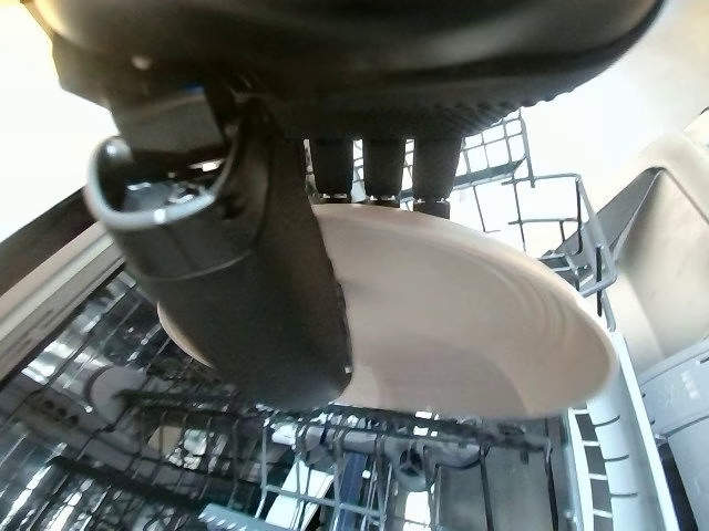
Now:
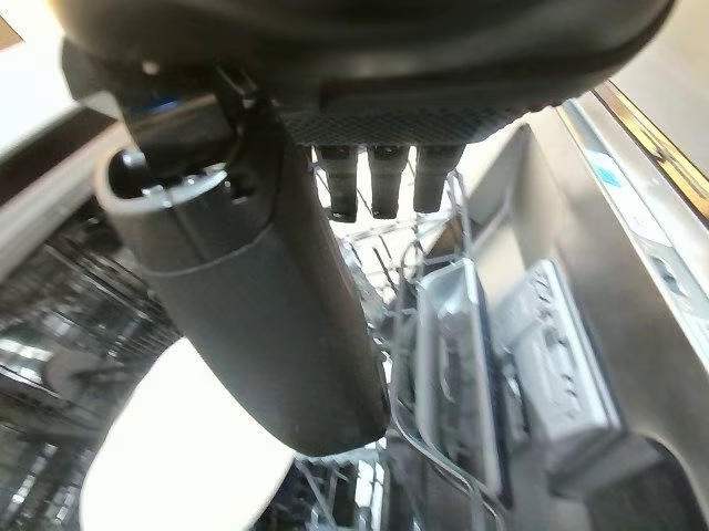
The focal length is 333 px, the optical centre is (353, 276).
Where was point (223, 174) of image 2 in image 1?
moved
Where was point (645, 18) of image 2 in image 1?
on the gripper
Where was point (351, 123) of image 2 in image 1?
on the gripper
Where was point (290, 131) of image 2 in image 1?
on the gripper
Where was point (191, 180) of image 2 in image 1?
moved
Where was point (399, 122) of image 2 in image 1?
on the gripper
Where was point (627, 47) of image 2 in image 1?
on the gripper
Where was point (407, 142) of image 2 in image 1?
on the gripper
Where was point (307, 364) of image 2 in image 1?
on the gripper
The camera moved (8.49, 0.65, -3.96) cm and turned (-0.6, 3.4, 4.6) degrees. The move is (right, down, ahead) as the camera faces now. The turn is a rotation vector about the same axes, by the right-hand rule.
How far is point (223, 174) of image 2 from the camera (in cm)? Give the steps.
Match in image 1: it moved, so can't triangulate
Depth by eye ~ 4.8 cm
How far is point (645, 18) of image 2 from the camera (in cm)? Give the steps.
Match in image 1: it moves with the camera, so can't triangulate
Depth by eye ~ 4.1 cm
